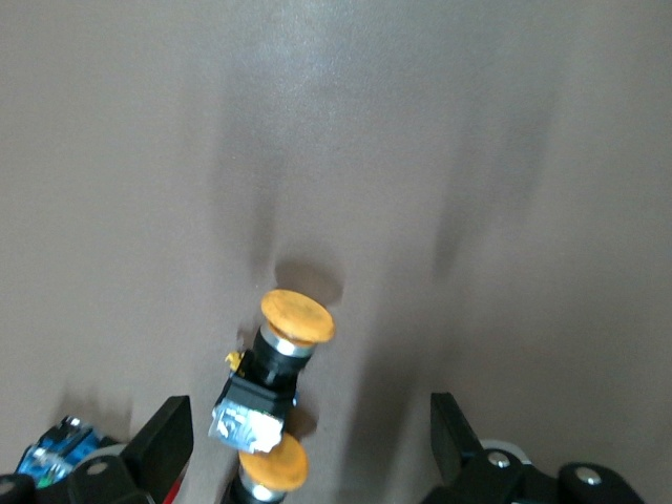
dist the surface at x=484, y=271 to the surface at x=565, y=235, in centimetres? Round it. The distance of the surface at x=484, y=271 from the surface at x=565, y=235 is about 4 cm.
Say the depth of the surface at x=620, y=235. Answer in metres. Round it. The surface at x=620, y=235 lies at roughly 0.21 m from the camera.
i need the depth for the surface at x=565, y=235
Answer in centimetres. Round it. The z-distance from the camera to the surface at x=565, y=235 is 21 cm.
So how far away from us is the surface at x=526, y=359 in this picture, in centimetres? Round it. The depth of the surface at x=526, y=359 is 22 cm.
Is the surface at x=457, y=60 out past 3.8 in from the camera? Yes.
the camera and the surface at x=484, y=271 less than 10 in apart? Yes.
